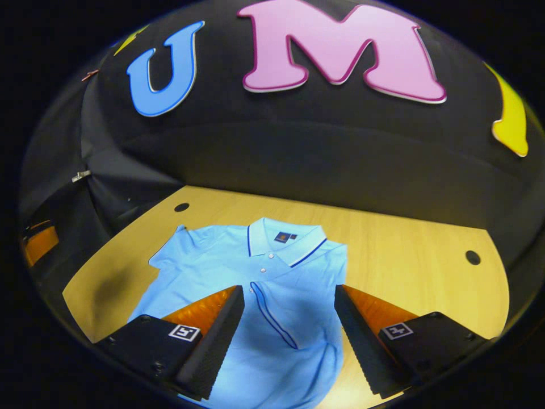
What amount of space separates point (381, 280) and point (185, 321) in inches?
12.32

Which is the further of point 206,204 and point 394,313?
point 206,204

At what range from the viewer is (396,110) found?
0.218 metres

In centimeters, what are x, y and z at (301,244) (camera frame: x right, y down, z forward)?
(5.9, 9.3, 36.0)

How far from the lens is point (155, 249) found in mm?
395

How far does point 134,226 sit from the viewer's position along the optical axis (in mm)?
503

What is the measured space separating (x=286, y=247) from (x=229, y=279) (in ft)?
0.444

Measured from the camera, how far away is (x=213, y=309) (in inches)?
3.93

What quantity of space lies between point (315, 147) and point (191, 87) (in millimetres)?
322

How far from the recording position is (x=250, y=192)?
55.3 cm

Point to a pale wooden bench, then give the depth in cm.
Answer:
[411, 250], 29.6 cm

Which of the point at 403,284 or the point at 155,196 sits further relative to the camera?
the point at 155,196

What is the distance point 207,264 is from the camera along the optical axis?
33.3 cm

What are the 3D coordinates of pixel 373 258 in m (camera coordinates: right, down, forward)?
(0.199, 0.121, 0.306)

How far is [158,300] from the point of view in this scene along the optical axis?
0.245m

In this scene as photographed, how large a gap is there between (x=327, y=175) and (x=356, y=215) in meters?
0.145

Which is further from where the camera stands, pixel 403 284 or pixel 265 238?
pixel 265 238

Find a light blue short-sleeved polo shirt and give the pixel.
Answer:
[263, 273]

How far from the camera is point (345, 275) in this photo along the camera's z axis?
0.283 m
